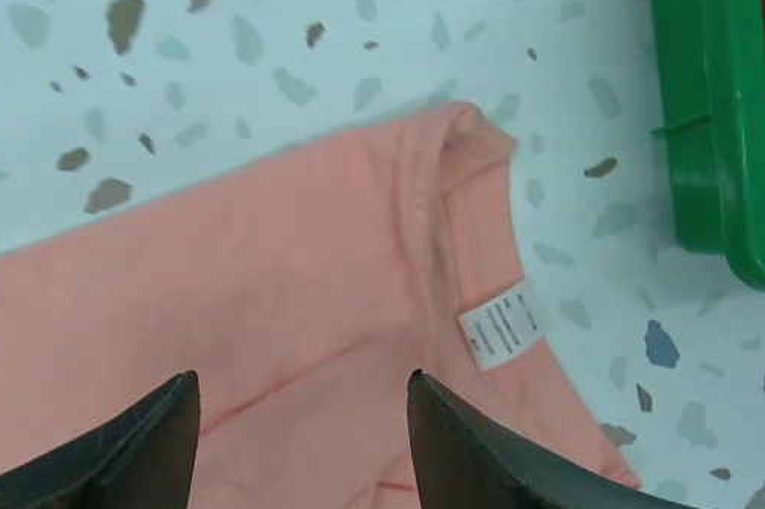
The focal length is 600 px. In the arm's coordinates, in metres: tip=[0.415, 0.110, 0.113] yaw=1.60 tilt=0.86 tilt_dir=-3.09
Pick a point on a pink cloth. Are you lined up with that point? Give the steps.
Pink cloth: at (306, 278)
Spot straight below the gripper: (311, 357)
Error right in the picture ~ -0.002 m
Error up in the picture ~ 0.032 m
Picture right, in the arm's axes = (cos(yaw), sin(yaw)) = (cos(1.60), sin(1.60)) = (-0.029, 1.000)
Picture up, in the arm's axes = (-sin(yaw), cos(yaw)) = (-1.000, -0.029)
Move = error right * picture right + error up * picture up = -0.002 * (-0.029, 1.000) + 0.032 * (-1.000, -0.029) = (-0.032, -0.003) m
Goal = tip + move = (0.415, 0.110) + (-0.032, -0.003) = (0.383, 0.107) m
Length of the move = sqrt((-0.032)**2 + (-0.003)**2) = 0.032 m
Lined up (within 0.02 m)? 0.032 >= 0.02, so no
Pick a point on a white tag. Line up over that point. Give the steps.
White tag: at (501, 326)
Spot straight below the gripper: (311, 357)
Error right in the picture ~ 0.077 m
Error up in the picture ~ 0.013 m
Picture right, in the arm's axes = (cos(yaw), sin(yaw)) = (cos(1.60), sin(1.60)) = (-0.029, 1.000)
Picture up, in the arm's axes = (-sin(yaw), cos(yaw)) = (-1.000, -0.029)
Move = error right * picture right + error up * picture up = 0.077 * (-0.029, 1.000) + 0.013 * (-1.000, -0.029) = (-0.015, 0.077) m
Goal = tip + move = (0.415, 0.110) + (-0.015, 0.077) = (0.400, 0.187) m
Length of the move = sqrt((-0.015)**2 + 0.077**2) = 0.078 m
Lined up to begin with (within 0.02 m)? 0.078 >= 0.02, so no
